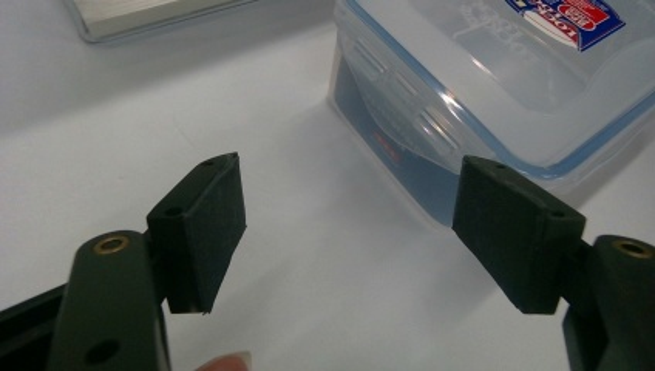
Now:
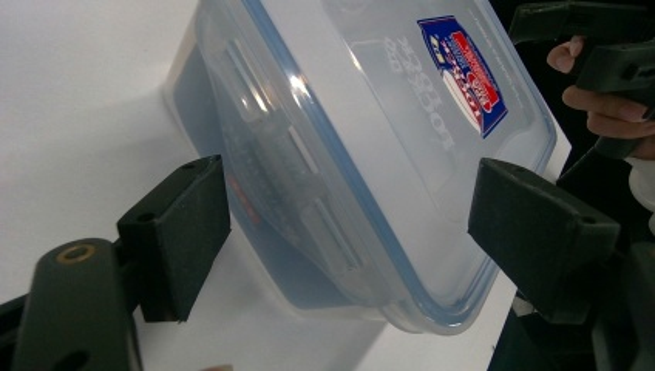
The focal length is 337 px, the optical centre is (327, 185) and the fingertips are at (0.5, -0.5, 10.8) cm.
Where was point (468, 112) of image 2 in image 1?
[559, 35]
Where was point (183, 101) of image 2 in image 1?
[339, 94]
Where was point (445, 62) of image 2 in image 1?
[527, 5]
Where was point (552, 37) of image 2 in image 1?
out of view
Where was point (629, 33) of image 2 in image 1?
out of view
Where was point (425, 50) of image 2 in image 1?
[503, 2]
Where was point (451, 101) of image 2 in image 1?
[536, 31]
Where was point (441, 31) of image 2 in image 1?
out of view
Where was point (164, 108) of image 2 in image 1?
[330, 107]
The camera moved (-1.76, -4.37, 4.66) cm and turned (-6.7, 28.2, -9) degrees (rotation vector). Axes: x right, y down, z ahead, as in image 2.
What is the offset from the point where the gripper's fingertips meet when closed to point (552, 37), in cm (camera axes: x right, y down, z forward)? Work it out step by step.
Match in image 1: out of view, so can't triangulate
Estimated depth: about 24.0 cm
Right of the camera: about 16.2 cm
Down from the camera: about -10.7 cm
Offset = (right, down, depth) - fingertips = (16.2, -10.7, 24.0) - (0.5, -0.5, 10.8) = (15.7, -10.2, 13.2) cm
Would the fingertips close on that exact spot? no
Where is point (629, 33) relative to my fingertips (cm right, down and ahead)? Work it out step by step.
Match in image 1: out of view, so can't triangulate
Estimated depth: about 22.1 cm
Right of the camera: about 20.0 cm
Down from the camera: about -10.1 cm
Offset = (right, down, depth) - fingertips = (20.0, -10.1, 22.1) - (0.5, -0.5, 10.8) = (19.5, -9.6, 11.3) cm
Would the fingertips close on that exact spot? no
